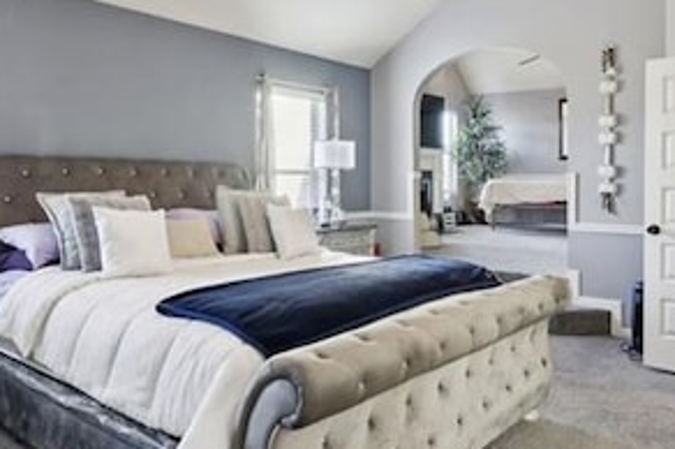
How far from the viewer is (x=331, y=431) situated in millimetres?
1984

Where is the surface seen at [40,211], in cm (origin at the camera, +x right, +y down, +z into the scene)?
(-183, -9, 381)

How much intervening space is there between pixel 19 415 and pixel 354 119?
453 centimetres

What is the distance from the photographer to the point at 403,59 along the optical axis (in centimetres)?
652

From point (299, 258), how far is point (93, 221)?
1.26 m

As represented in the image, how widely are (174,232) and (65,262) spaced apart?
2.36ft

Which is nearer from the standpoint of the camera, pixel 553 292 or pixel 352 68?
pixel 553 292

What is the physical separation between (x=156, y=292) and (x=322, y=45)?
387 cm

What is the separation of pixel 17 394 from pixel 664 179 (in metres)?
4.20

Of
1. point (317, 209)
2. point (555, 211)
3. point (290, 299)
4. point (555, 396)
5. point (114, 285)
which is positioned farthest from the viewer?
point (555, 211)

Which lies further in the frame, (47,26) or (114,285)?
(47,26)

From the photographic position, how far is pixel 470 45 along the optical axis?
5972 mm

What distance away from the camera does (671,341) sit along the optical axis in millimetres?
4439

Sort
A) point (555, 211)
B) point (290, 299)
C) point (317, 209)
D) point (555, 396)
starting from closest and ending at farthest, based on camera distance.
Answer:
point (290, 299) → point (555, 396) → point (317, 209) → point (555, 211)

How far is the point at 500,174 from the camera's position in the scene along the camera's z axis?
11.1 m

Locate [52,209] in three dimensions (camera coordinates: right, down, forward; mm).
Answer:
(-1598, -90, 3458)

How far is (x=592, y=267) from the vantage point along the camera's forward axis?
17.7 feet

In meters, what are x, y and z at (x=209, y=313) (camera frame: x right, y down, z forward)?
(-0.47, 0.32, 2.30)

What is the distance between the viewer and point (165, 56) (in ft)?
15.5

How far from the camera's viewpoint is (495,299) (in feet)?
9.48

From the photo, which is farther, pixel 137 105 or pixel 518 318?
pixel 137 105

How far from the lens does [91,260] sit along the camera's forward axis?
10.7ft

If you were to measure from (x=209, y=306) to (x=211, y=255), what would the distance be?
163 cm
